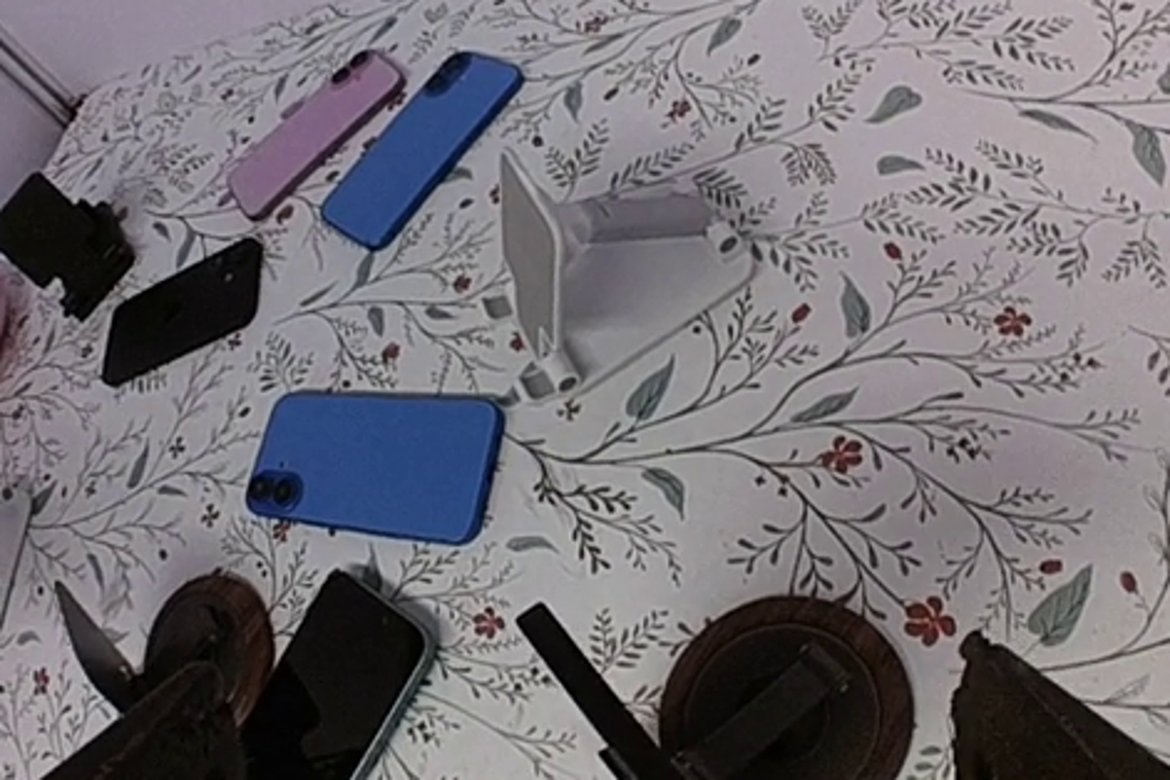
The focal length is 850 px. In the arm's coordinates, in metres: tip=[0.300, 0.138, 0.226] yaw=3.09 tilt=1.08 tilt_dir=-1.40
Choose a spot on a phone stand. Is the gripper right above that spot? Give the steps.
Phone stand: at (612, 274)
Spot straight below the gripper: (826, 748)
Offset right in the picture ~ -0.076 m
Offset up in the picture ~ 0.225 m
Picture right, in the arm's axes = (cos(yaw), sin(yaw)) = (cos(3.09), sin(3.09)) = (-0.999, 0.052)
Picture up, in the arm's axes = (-sin(yaw), cos(yaw)) = (-0.052, -0.999)
Move = offset right * picture right + offset up * picture up = -0.076 * (-0.999, 0.052) + 0.225 * (-0.052, -0.999) = (0.064, -0.229) m
New position = tip + move = (0.300, 0.138) + (0.064, -0.229) = (0.364, -0.091) m
Distance to move = sqrt(0.064**2 + (-0.229)**2) = 0.238 m
Lined up (within 0.02 m)? 0.238 >= 0.02, so no
